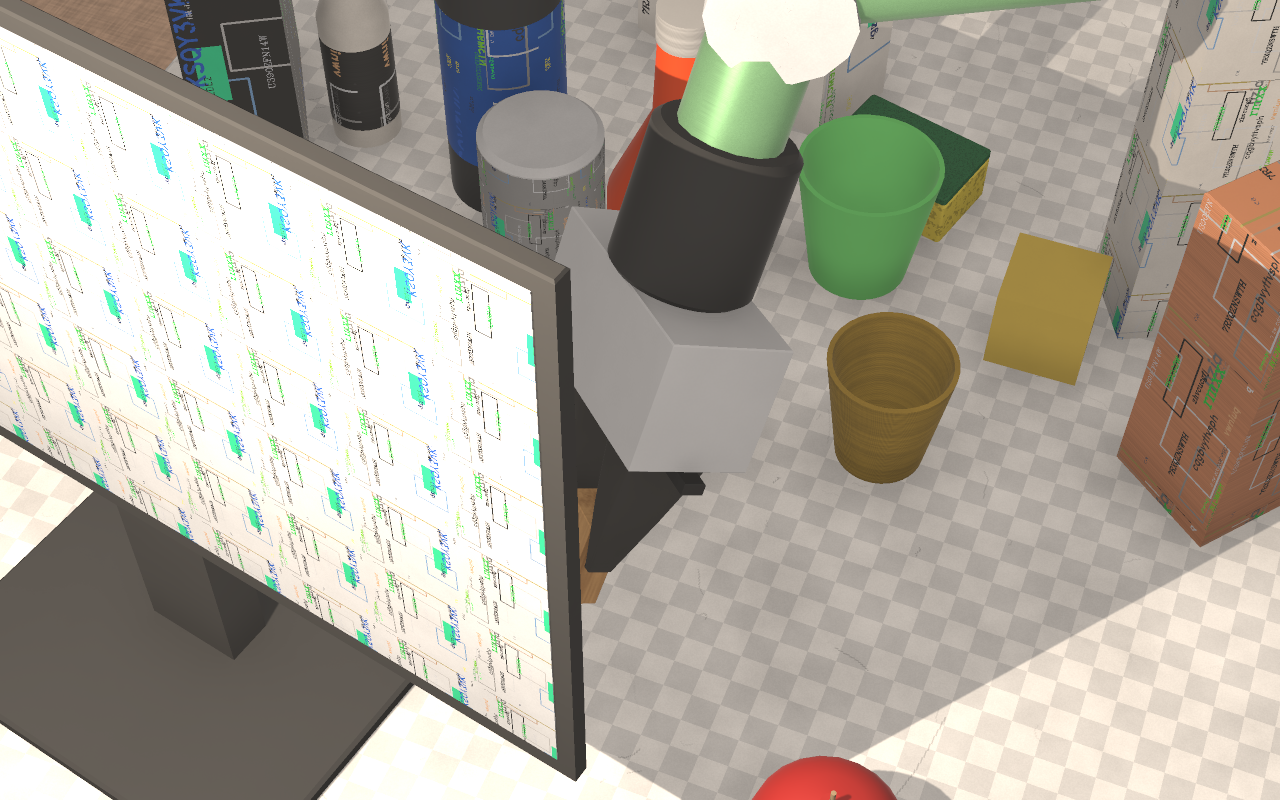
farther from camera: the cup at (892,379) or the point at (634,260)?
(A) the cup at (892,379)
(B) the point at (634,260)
A
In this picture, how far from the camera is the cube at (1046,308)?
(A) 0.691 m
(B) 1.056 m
B
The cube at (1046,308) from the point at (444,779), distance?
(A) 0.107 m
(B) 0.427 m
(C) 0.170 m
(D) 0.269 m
B
